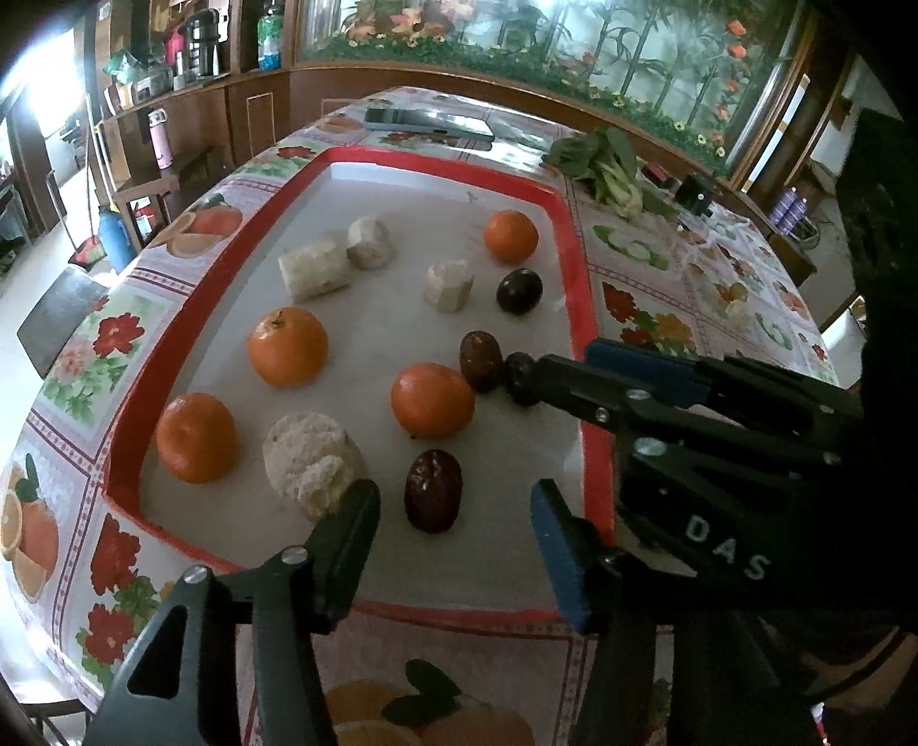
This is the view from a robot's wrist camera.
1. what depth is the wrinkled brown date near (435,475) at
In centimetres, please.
12.4 centimetres.
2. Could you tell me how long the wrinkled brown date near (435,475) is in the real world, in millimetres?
31 millimetres.
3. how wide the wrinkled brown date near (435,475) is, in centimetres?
2.0 centimetres.
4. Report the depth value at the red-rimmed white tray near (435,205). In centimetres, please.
24.4 centimetres.
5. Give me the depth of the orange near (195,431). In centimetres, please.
10.2 centimetres.
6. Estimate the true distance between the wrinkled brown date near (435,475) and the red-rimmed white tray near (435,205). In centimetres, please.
21.2 centimetres.
